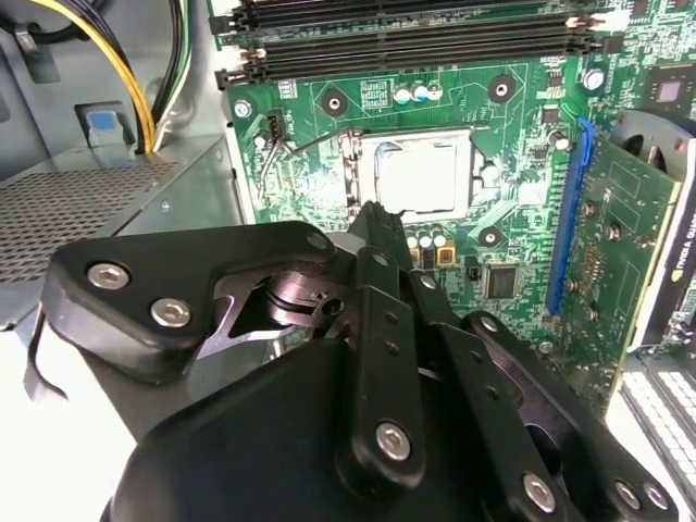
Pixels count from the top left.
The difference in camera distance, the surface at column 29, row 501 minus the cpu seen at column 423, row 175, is -3.2 inches.
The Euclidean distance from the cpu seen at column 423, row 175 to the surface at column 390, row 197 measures 0.8 inches.
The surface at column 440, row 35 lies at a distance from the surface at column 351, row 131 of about 2.2 inches.
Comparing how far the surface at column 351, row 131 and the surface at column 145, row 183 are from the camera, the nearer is the surface at column 145, row 183.
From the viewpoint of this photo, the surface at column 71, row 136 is 8.8 inches away.
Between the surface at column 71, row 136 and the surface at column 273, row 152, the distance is 4.3 inches.
